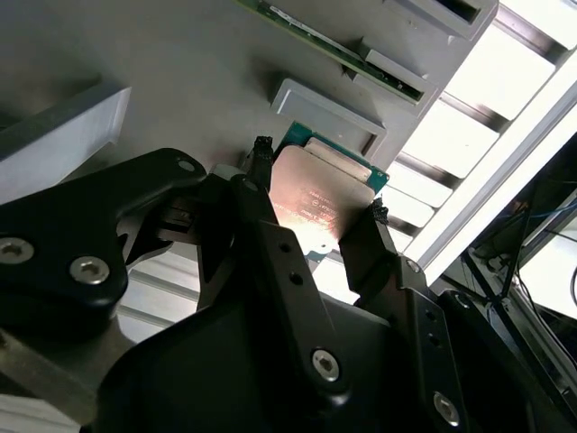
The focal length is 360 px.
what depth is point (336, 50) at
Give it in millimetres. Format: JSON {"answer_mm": 153}
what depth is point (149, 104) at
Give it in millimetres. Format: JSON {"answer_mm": 184}
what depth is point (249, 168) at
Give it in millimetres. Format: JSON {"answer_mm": 129}
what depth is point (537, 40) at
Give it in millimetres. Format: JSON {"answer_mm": 174}
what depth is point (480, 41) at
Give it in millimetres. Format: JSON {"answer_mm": 172}
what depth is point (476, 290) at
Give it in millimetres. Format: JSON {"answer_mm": 1057}
